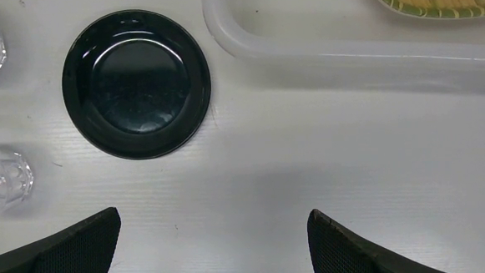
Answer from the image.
Question: If the hand keeps moving straight where it points, how far until the fingertips are level with the black plate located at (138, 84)? No need to be exact. Tell me briefly.
Answer: Roughly 21 cm ahead of the tips.

Question: Identify whether the black plate is left or right of the gripper in the image. Tell me briefly.
Answer: For the black plate, it's left.

